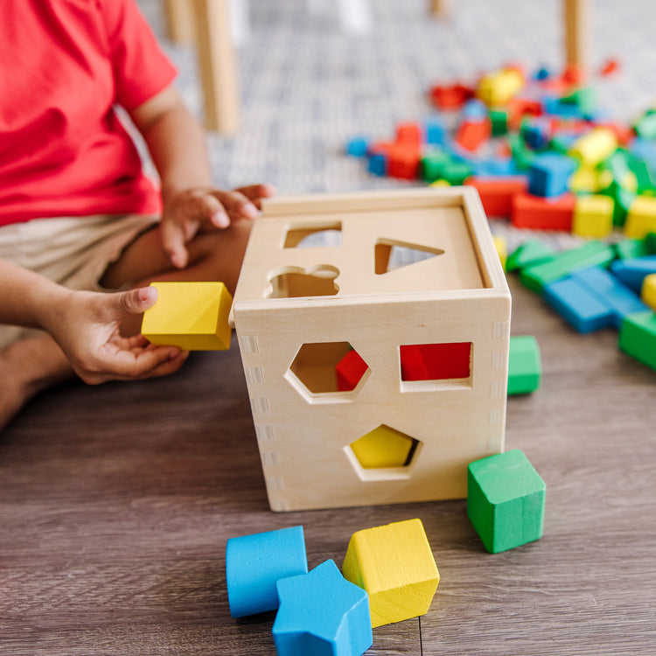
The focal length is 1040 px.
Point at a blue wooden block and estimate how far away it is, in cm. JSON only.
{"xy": [261, 568], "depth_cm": 52.3}
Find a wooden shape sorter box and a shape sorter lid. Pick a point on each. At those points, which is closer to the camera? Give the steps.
Wooden shape sorter box: at (380, 326), depth ≈ 52.4 cm
Shape sorter lid: at (369, 250), depth ≈ 58.4 cm
Compare the depths: 52.4 < 58.4
Closer to the camera: wooden shape sorter box
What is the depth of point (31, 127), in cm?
67.5
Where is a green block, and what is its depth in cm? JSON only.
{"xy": [505, 500], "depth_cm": 53.4}
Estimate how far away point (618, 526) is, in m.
0.566
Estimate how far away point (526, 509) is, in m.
0.542
